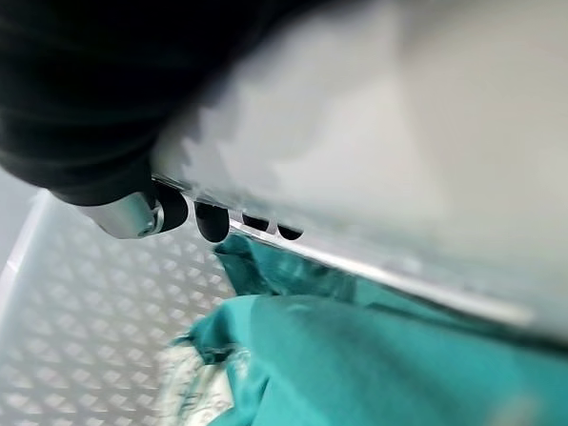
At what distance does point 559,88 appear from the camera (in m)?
0.055

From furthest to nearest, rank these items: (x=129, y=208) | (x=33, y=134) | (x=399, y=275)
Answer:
(x=399, y=275), (x=129, y=208), (x=33, y=134)

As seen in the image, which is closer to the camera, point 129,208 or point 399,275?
point 129,208

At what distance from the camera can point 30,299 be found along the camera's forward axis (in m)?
0.113

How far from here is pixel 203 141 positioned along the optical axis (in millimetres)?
64

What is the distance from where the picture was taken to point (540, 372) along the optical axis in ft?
0.227

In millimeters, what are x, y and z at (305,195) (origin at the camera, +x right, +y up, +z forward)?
(5, 4, 66)

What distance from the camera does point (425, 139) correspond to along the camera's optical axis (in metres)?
0.067

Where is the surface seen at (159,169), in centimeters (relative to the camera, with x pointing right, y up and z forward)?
(-3.1, 1.1, 7.4)

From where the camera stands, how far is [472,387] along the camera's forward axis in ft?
0.254

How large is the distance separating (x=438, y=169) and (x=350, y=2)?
3.9cm

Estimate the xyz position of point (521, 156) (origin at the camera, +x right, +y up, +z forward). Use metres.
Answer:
(0.046, 0.011, 0.062)

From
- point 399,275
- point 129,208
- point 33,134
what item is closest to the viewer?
point 33,134

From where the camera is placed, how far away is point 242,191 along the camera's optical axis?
0.235 feet

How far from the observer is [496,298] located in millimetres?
68

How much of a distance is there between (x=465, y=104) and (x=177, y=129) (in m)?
0.059

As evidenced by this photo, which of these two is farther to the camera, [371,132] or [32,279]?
[32,279]

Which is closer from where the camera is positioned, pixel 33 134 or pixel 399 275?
pixel 33 134

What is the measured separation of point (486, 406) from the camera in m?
0.076

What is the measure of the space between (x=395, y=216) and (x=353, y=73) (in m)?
0.033

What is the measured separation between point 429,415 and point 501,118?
0.071 meters

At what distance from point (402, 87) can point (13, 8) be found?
0.216 ft
